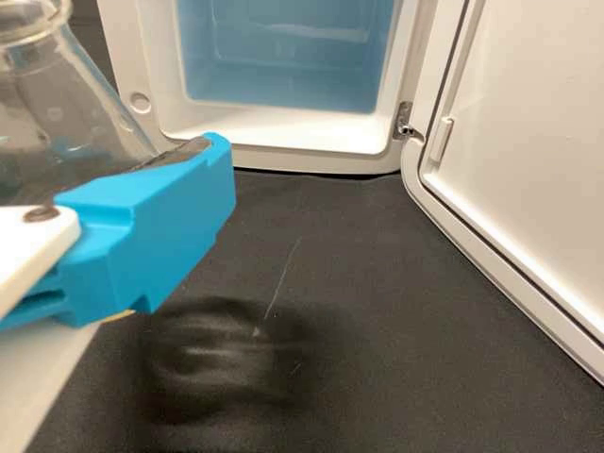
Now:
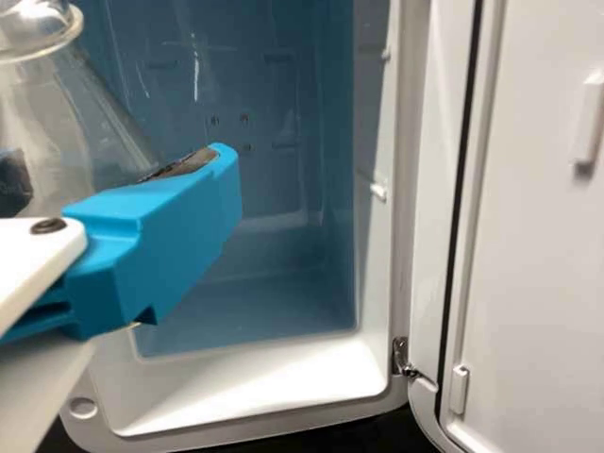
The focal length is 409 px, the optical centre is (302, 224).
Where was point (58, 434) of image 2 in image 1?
hidden
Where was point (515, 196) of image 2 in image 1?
out of view
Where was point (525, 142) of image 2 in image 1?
out of view
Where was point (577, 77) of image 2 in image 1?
out of view
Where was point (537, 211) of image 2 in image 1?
out of view
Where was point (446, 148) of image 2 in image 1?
out of view
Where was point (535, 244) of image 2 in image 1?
out of view
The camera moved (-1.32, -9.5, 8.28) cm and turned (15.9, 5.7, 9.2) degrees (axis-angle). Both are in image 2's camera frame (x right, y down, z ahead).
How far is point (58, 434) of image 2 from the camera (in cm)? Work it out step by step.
Same point in image 1: hidden, so can't triangulate
Estimated depth: about 31.4 cm
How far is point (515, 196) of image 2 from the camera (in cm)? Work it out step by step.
Same point in image 1: out of view, so can't triangulate
Estimated depth: about 19.0 cm
